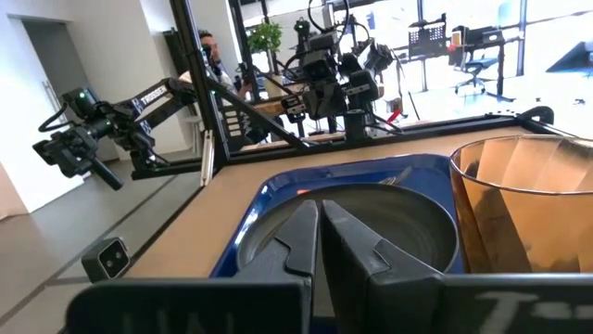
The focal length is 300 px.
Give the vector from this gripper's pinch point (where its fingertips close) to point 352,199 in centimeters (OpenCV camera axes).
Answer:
(7.6, 3.1, 34.3)

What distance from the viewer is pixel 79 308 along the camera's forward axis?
0.112 ft

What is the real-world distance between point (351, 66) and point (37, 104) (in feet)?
15.562

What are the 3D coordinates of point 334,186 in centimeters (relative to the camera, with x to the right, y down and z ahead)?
(6.3, 3.2, 46.8)

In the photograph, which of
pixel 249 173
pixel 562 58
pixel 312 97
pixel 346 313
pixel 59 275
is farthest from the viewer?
pixel 562 58

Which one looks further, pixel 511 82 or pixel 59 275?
pixel 511 82

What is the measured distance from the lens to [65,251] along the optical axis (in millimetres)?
2578

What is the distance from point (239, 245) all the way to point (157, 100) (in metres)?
0.660

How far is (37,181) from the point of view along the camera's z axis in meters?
3.816

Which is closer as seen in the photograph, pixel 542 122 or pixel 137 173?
pixel 542 122

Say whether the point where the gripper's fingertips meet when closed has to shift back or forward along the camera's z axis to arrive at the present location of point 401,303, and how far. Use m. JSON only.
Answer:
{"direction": "back", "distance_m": 0.061}

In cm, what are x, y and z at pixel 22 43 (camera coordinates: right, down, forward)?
(-335.0, -151.1, 368.3)

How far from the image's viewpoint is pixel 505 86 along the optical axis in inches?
168.99

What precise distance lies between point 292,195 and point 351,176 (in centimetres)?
12.3

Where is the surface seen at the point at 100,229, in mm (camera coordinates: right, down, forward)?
(-1856, 609, 2861)

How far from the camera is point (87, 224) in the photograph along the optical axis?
304.5cm

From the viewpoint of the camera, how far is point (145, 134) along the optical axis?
33.71 inches

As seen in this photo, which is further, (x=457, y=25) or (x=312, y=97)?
(x=457, y=25)

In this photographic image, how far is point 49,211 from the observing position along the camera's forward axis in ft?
11.916

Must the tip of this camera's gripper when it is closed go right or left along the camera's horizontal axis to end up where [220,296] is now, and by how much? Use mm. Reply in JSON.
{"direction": "left", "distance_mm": 19}

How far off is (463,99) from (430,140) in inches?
167.62

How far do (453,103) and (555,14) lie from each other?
159.0 cm

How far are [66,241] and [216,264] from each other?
316.6cm

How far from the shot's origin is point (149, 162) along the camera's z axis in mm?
872

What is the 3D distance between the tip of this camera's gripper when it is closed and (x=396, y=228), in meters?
0.321

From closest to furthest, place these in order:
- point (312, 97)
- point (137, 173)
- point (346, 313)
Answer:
point (346, 313) → point (312, 97) → point (137, 173)

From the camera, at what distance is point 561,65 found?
3907mm
